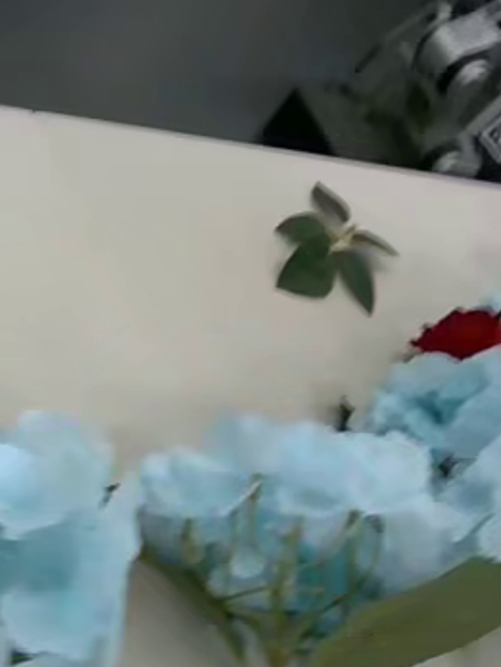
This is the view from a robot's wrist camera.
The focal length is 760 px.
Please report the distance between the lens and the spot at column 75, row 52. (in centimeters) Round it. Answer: Approximately 216 cm
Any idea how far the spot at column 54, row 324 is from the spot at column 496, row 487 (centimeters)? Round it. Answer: Approximately 23 cm
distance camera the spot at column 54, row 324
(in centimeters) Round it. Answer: Approximately 37 cm
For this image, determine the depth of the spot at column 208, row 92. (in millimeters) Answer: Approximately 2552 mm
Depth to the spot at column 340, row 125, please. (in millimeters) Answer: Approximately 2465 mm
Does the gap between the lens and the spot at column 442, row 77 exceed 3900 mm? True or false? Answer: False
